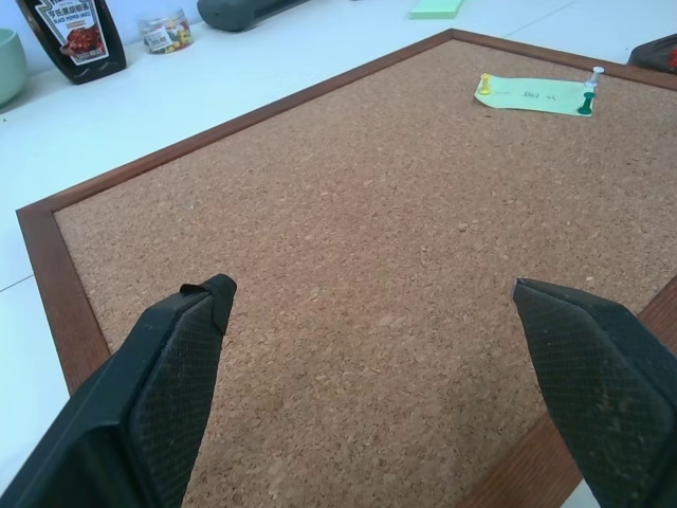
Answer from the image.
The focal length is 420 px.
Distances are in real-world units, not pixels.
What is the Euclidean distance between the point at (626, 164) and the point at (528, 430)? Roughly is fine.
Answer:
~0.17 m
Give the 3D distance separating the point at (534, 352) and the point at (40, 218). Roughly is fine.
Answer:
roughly 0.27 m
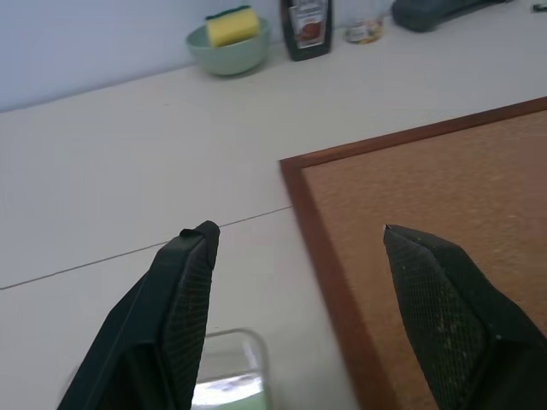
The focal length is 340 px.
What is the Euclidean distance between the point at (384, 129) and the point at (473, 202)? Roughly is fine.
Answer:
~0.13 m
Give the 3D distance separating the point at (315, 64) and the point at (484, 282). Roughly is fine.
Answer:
roughly 0.49 m
